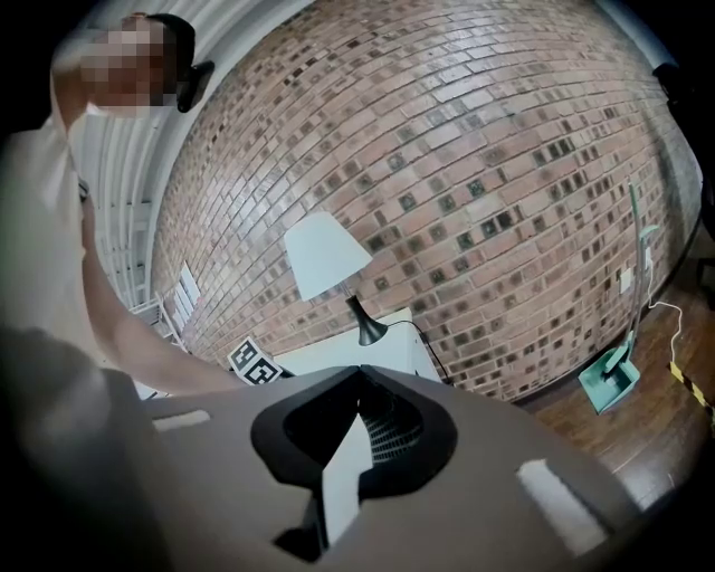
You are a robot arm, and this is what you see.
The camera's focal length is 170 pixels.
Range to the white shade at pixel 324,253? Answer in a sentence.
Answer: From where the picture was taken, the white shade at pixel 324,253 is about 36 cm away.
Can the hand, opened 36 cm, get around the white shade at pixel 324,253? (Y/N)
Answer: Y
